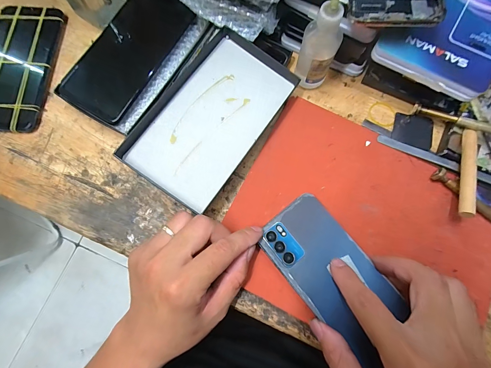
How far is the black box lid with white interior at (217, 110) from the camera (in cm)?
27.1
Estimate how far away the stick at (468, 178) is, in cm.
25.2
